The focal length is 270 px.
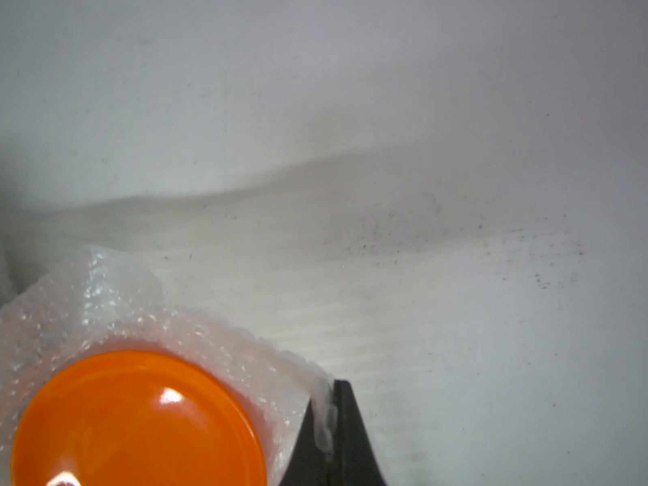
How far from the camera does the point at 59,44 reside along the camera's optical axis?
0.541 feet

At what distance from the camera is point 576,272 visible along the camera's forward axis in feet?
0.57

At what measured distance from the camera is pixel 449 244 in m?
0.17

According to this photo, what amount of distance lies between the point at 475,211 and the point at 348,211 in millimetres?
80

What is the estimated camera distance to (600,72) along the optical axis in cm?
16.5

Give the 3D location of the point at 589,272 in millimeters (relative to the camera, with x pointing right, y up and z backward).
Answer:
(172, -18, -174)

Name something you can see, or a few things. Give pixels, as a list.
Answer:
- bright orange dinner plate (136,424)

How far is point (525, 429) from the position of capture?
18.1 centimetres

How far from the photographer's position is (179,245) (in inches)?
6.72

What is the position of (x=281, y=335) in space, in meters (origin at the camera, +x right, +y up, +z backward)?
(-0.027, -0.055, -0.176)

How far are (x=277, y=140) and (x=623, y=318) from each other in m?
0.25

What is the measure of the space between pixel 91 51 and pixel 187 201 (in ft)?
0.33

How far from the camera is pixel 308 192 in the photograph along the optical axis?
0.557 ft

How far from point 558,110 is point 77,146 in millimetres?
297

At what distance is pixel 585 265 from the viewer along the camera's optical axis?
173 millimetres
